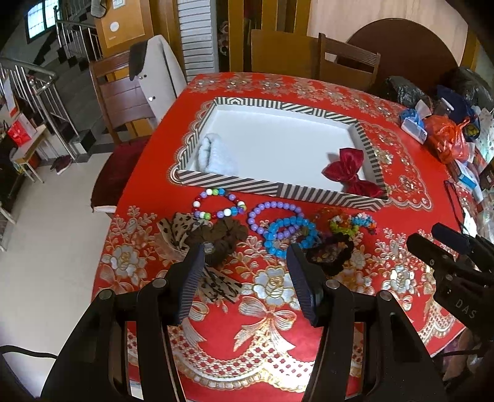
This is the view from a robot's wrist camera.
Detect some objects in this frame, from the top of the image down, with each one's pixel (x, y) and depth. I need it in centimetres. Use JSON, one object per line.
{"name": "wooden chair", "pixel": [326, 70], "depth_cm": 74.9}
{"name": "wooden chair", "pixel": [121, 101], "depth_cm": 69.6}
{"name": "striped white tray", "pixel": [280, 149], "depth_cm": 33.0}
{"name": "red satin scrunchie", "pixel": [345, 170], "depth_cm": 28.6}
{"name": "multicolored bead bracelet", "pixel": [240, 207], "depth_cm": 24.8}
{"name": "purple bead bracelet", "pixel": [256, 211], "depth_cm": 25.7}
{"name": "multicolored bead bracelet", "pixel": [362, 219], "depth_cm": 24.6}
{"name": "blue bead bracelet", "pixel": [293, 223], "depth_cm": 24.6}
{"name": "multicolored bead bracelet", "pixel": [280, 229], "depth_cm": 24.9}
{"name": "brown hair scrunchie", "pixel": [220, 239], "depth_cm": 22.4}
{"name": "brown hair scrunchie", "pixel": [337, 248], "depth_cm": 22.6}

